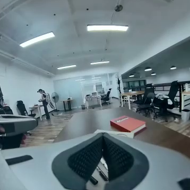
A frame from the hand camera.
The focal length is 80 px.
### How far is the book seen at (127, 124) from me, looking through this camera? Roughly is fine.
I'd say 0.52 metres.

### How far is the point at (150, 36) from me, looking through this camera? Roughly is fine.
I'd say 2.01 metres.

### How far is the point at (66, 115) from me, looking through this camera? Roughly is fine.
I'd say 4.03 metres.

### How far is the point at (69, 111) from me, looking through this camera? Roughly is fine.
I'd say 4.90 metres.

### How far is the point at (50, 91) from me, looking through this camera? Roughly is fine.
I'd say 5.32 metres.

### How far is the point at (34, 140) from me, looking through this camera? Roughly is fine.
I'd say 1.81 metres.

